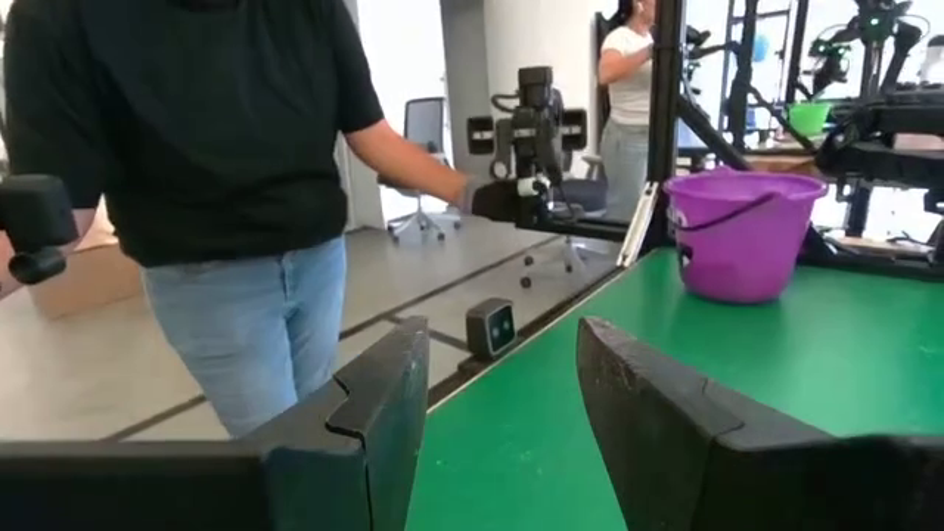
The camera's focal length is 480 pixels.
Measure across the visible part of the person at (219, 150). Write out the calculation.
Actual size ≈ 42.9 cm
Edge pixels: (117, 236), (358, 36)
Apparent size = √((358 - 117)² + (236 - 36)²) = 313 px
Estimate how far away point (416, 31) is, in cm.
422.8
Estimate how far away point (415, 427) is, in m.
0.090
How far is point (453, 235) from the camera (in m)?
4.355
